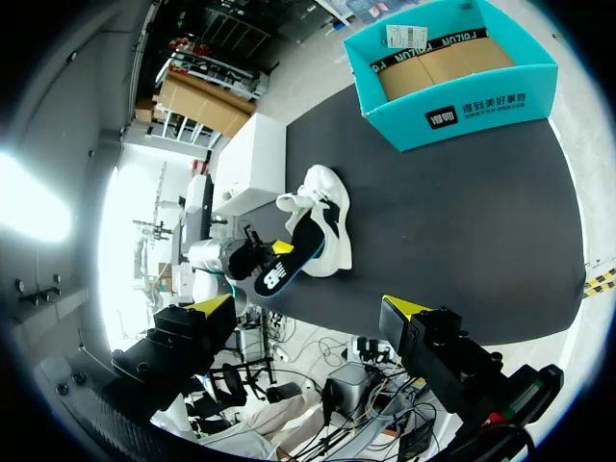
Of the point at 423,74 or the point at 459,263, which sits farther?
the point at 423,74

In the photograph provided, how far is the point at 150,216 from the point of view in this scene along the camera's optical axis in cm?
367.0

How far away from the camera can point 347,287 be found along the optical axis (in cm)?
46.7

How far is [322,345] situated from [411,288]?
1355 millimetres

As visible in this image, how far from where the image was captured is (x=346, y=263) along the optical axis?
18.21 inches

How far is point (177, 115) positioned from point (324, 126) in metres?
4.84

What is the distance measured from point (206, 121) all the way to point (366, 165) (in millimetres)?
3757

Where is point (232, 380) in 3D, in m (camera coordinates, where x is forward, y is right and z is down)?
(1.693, -0.870, 1.734)

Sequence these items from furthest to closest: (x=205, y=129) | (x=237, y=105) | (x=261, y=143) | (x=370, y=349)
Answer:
(x=205, y=129)
(x=237, y=105)
(x=370, y=349)
(x=261, y=143)

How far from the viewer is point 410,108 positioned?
10.10 inches

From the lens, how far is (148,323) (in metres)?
1.26

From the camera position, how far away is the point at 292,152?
0.69 metres

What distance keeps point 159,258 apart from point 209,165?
2.72m

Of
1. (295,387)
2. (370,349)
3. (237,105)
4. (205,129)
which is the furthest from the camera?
(205,129)

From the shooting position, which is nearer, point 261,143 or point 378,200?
point 378,200

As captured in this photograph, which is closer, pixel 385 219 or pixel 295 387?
pixel 385 219

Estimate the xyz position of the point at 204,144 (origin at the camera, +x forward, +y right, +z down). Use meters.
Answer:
(4.645, -2.821, -2.208)

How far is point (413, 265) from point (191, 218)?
7.024 ft

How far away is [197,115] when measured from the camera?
9.373 feet

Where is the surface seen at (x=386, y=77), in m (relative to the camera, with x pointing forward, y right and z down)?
(0.415, 0.209, -0.406)

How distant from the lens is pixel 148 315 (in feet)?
4.22

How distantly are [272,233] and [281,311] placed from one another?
0.27m

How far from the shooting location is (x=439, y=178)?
333 millimetres
